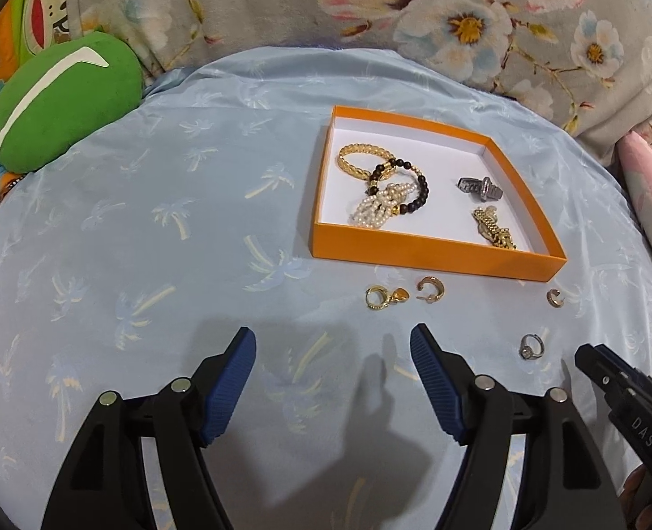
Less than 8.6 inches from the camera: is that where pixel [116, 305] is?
yes
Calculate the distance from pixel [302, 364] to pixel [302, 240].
3.5 inches
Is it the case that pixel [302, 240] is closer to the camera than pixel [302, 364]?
no
